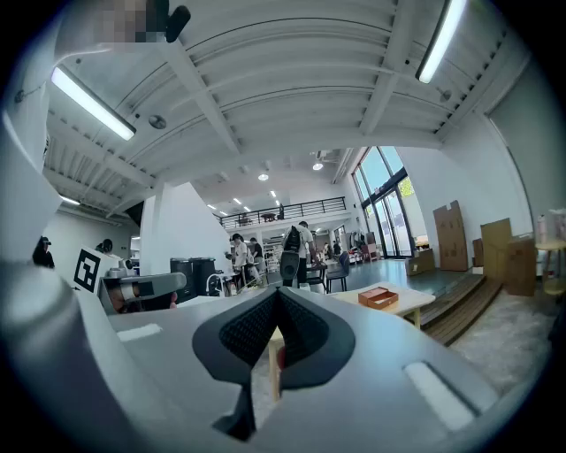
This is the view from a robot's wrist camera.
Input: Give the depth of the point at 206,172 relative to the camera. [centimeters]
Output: 187.4
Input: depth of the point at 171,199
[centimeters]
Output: 200.6
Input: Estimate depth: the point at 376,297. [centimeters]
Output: 90.4
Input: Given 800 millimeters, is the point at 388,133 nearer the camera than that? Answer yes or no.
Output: No.
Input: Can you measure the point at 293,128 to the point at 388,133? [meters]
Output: 1.488
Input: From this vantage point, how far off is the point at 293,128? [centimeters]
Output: 158.9
